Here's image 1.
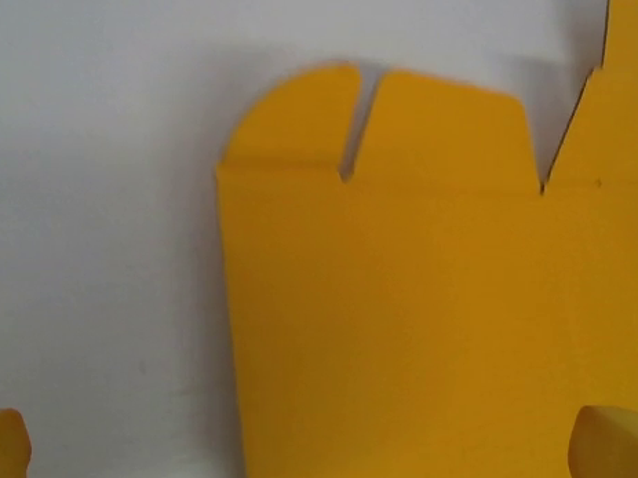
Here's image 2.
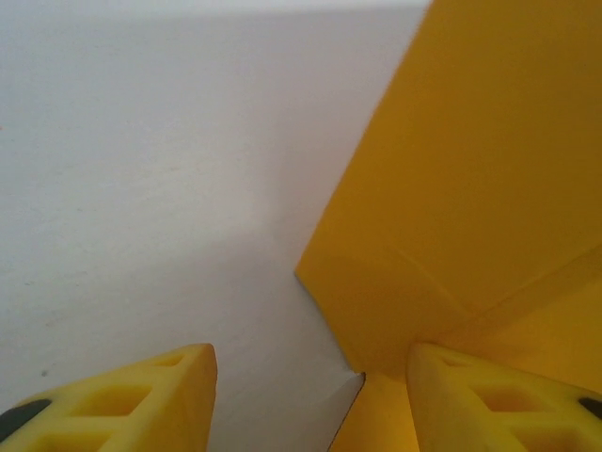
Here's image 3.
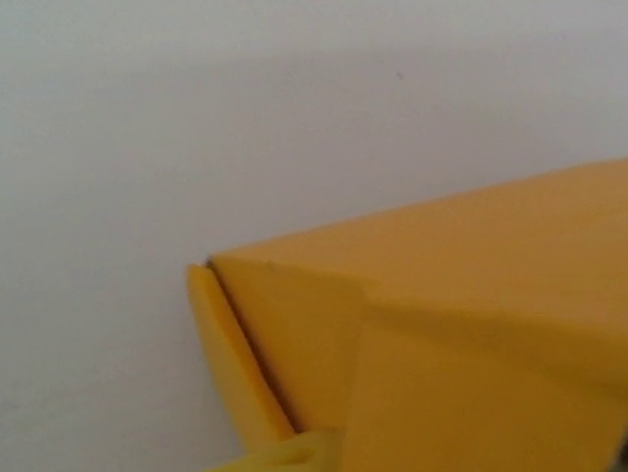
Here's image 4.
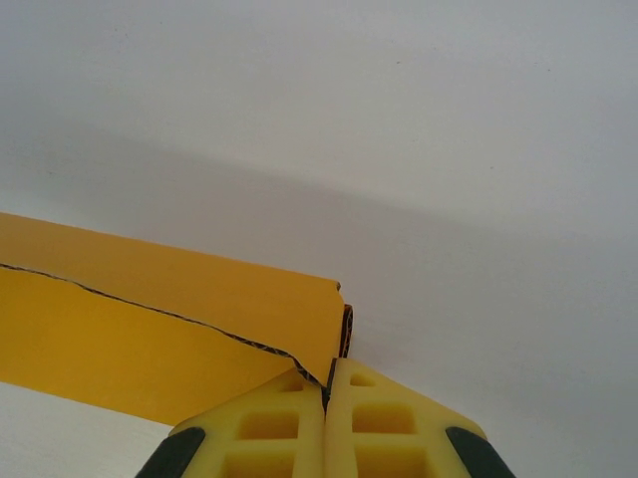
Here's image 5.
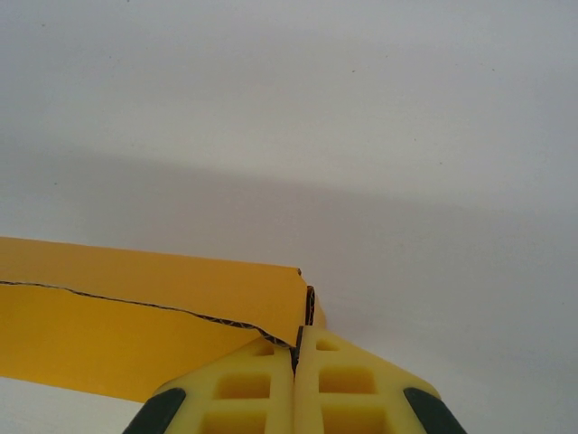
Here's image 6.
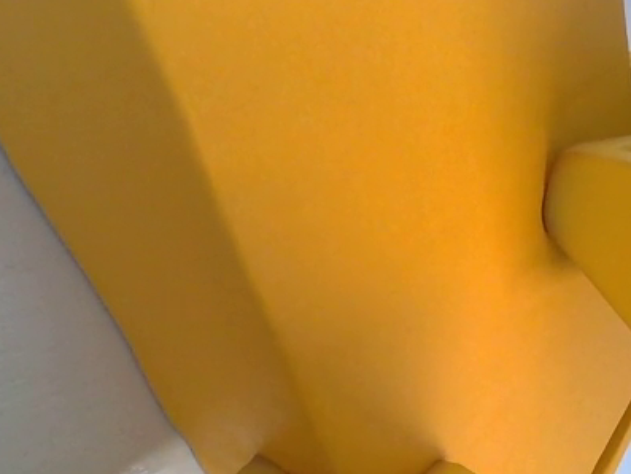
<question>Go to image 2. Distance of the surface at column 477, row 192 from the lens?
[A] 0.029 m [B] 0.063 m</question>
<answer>B</answer>
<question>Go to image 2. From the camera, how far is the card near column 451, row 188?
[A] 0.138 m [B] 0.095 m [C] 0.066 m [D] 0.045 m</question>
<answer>C</answer>
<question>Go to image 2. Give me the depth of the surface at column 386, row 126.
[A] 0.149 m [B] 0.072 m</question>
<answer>B</answer>
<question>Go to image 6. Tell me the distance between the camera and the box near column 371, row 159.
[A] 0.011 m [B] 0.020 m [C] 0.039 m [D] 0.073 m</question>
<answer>D</answer>
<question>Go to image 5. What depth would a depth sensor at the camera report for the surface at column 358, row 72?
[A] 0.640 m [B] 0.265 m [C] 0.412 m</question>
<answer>B</answer>
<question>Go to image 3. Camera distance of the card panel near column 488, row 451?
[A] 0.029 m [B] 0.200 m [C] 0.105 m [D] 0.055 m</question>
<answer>D</answer>
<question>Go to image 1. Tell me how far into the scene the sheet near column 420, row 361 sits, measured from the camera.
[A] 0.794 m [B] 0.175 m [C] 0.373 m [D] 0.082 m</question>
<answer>B</answer>
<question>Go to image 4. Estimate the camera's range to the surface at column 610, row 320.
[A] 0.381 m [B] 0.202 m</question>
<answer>B</answer>
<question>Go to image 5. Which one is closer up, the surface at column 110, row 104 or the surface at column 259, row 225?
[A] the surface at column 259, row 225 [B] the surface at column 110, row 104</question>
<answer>A</answer>
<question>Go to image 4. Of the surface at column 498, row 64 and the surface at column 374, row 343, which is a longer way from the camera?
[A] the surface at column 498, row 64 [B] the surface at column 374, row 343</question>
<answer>A</answer>
